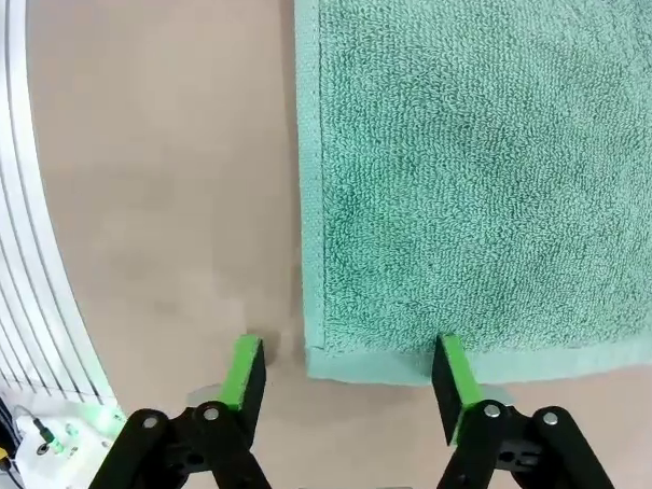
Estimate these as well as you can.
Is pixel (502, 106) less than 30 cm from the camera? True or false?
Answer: True
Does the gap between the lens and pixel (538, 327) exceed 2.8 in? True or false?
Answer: True
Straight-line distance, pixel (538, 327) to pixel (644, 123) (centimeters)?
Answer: 9.6 cm
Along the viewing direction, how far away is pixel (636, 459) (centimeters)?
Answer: 18.1 cm
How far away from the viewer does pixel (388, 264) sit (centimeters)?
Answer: 13.5 cm
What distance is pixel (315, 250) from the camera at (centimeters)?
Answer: 13.5 cm
